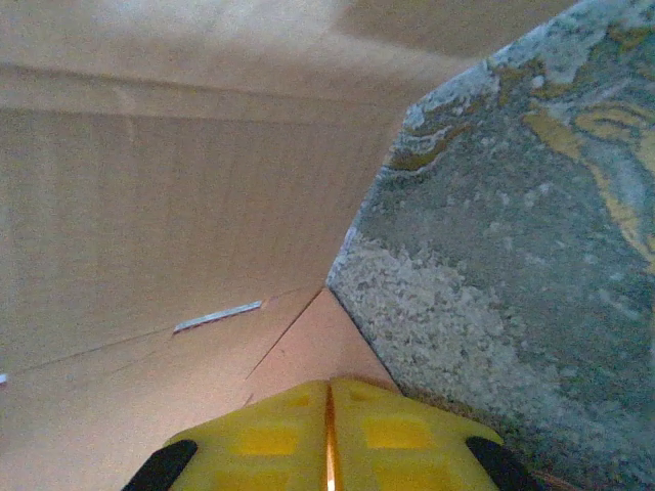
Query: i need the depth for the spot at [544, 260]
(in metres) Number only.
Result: 0.06
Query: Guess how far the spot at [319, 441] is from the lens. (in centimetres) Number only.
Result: 6
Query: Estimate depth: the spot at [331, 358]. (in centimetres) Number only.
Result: 10
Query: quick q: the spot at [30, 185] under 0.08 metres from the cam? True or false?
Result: true
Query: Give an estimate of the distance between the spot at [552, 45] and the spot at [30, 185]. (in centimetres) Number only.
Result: 7
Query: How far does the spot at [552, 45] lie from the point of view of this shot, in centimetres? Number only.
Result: 6
